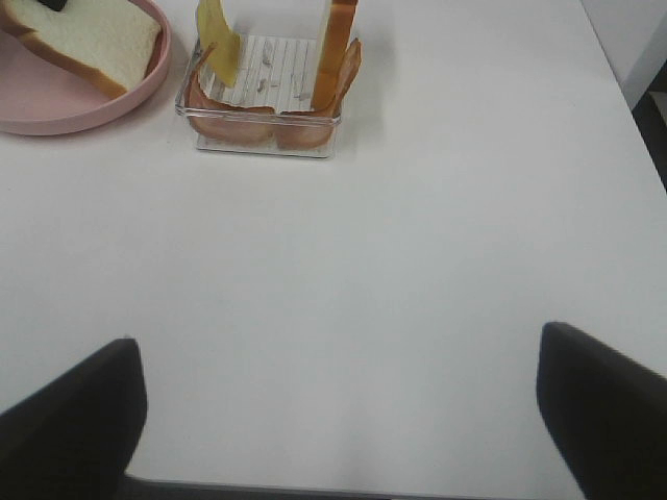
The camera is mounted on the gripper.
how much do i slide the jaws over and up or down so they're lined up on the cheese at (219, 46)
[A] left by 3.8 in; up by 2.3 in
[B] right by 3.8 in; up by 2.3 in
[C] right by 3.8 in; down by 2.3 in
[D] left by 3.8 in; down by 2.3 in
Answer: A
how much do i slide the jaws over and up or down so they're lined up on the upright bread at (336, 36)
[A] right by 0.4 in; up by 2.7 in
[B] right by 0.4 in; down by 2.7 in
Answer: A
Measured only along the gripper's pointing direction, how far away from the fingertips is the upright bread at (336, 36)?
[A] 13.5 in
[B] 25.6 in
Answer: A
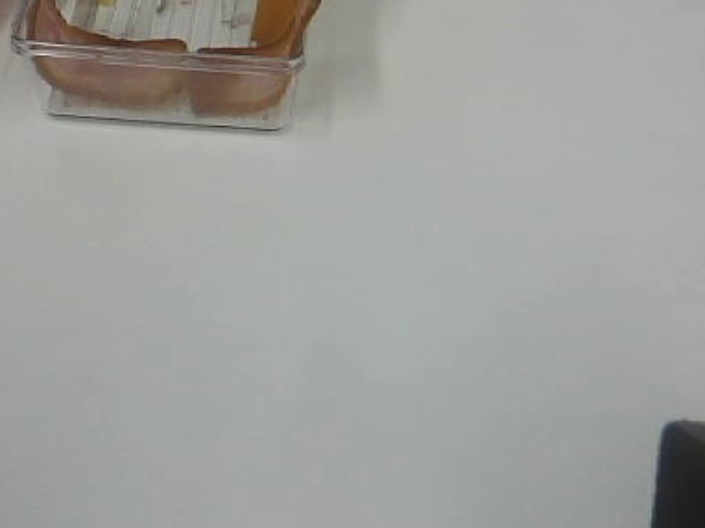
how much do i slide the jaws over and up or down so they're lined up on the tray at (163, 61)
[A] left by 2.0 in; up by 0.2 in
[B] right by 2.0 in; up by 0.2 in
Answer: A
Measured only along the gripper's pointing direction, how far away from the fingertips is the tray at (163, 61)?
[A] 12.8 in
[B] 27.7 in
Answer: A
